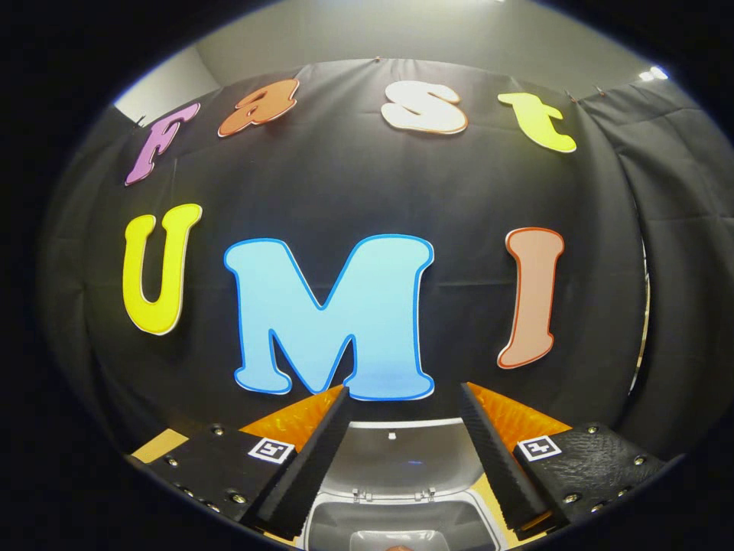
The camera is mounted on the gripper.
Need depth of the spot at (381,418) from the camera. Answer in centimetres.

35.5 centimetres

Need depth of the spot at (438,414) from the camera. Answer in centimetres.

35.4 centimetres

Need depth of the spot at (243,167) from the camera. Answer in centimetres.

38.6 centimetres

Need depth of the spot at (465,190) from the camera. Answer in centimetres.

36.2 centimetres

